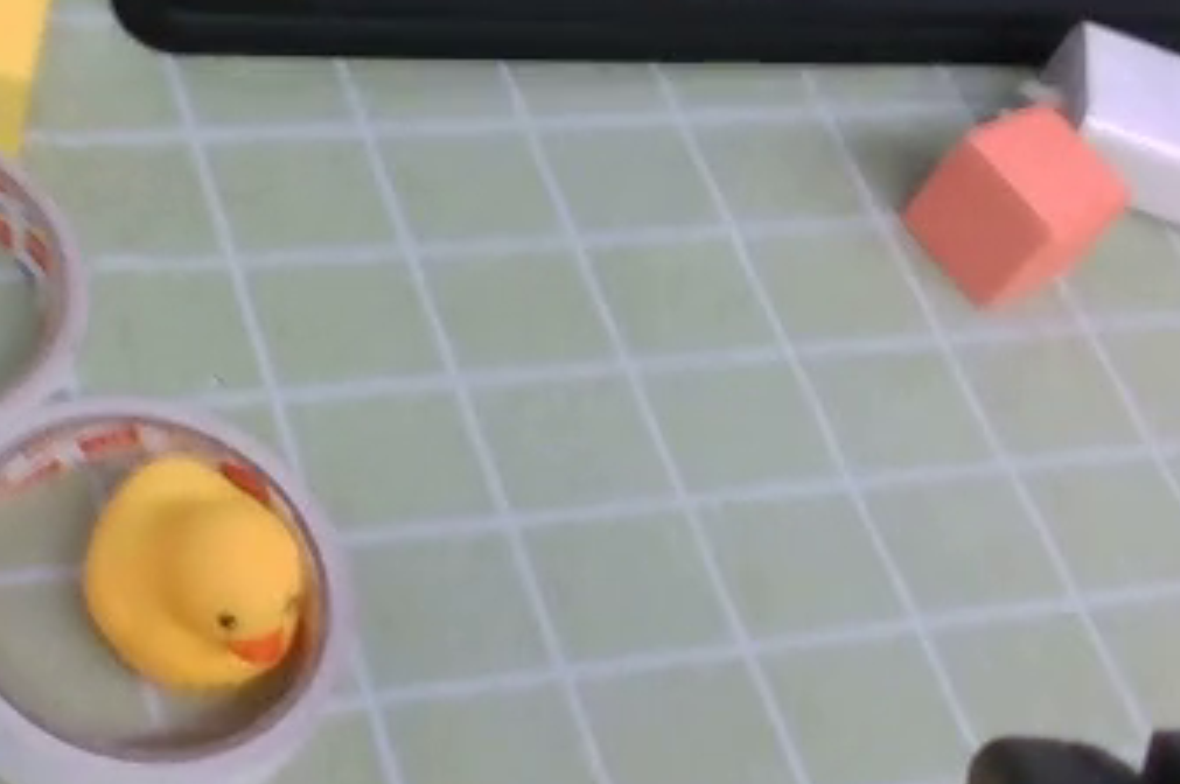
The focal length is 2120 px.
[request] Does the orange block at (1024,194) fall inside the right half of the frame?
[reply] yes
[request] If air were blown at the orange block at (1024,194) from the photo's middle outward, which way would the orange block at (1024,194) be pushed, right or left?
[reply] right
